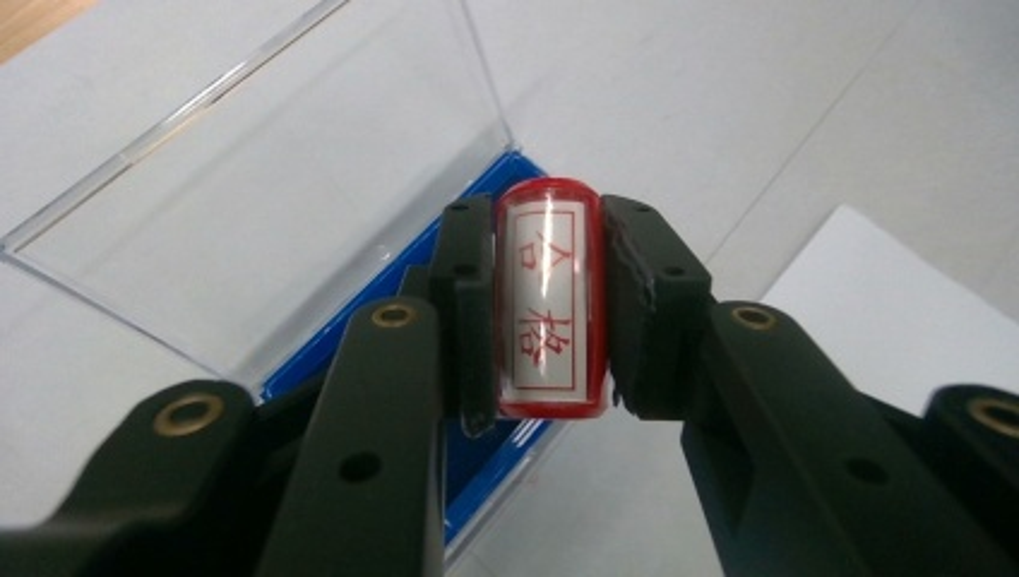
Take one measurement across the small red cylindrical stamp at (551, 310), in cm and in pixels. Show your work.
Physical span ≈ 4.7 cm
Opposite edges: (551, 179), (551, 417)
Span in pixels = 417 - 179 = 238 px
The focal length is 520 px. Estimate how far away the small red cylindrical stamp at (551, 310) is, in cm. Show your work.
Depth = focal length · physical span / span in pixels = 520 · 4.7 / 238 = 10.3 cm
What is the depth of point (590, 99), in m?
0.24
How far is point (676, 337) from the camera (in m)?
0.08
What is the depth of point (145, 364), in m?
0.20
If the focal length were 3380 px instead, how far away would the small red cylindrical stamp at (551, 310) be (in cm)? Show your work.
Depth = focal length · physical span / span in pixels = 3380 · 4.7 / 238 = 66.7 cm
